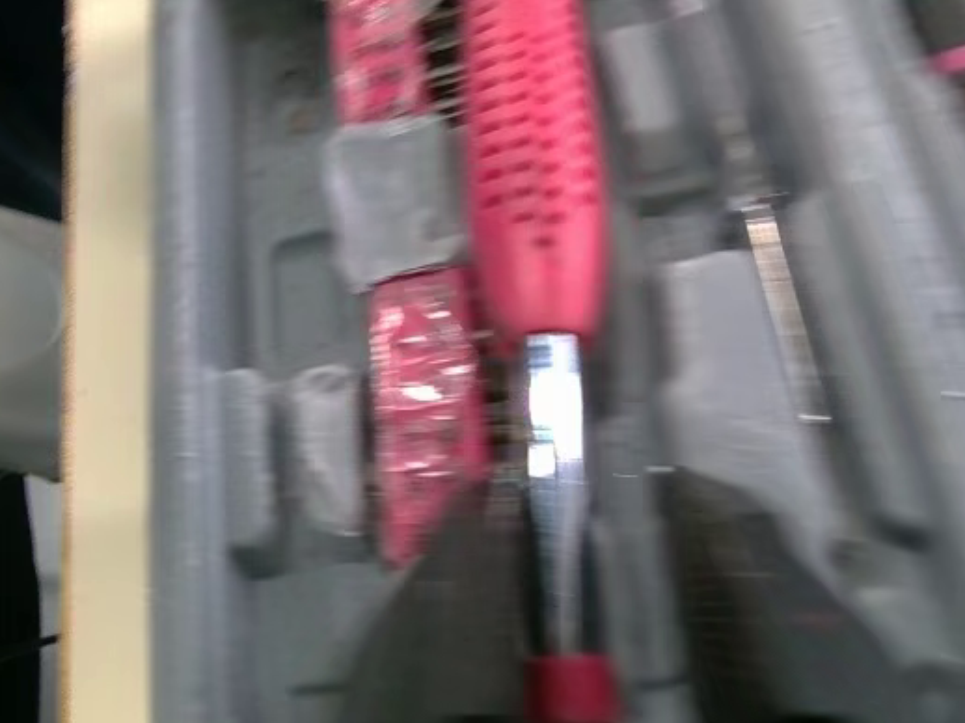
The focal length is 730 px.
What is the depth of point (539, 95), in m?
0.116
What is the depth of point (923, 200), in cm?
11.1
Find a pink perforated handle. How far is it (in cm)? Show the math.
Position in the image: (537, 181)
Opposite edges: (468, 165), (600, 159)
Size in pixels = sqrt((600 - 468)**2 + (165 - 159)**2) = 132 px
Real size ~ 2.1 cm
Depth = focal length * real size / size in pixels = 730 * 2.1 / 132 = 11.6 cm
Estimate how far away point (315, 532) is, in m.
0.116
